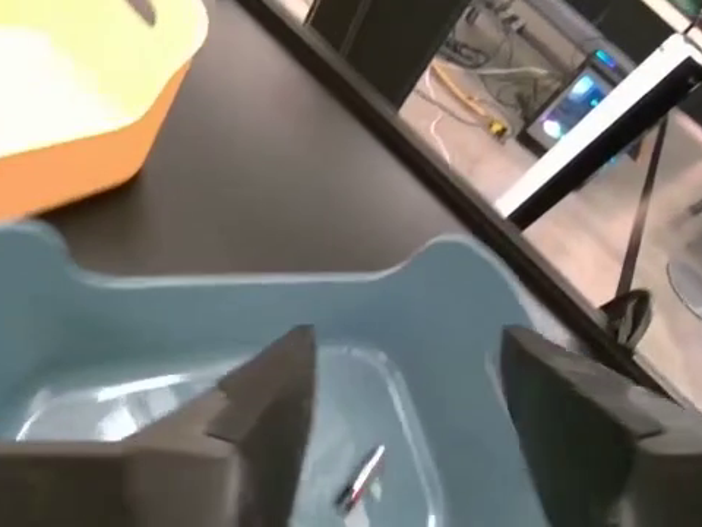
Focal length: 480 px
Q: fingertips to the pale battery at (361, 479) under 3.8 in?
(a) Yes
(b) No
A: b
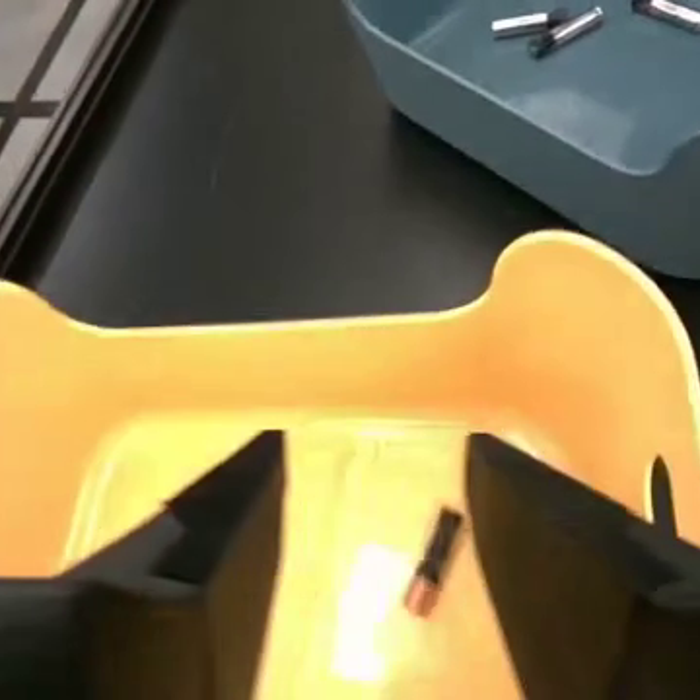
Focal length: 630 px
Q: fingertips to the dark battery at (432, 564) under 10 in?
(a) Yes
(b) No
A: a
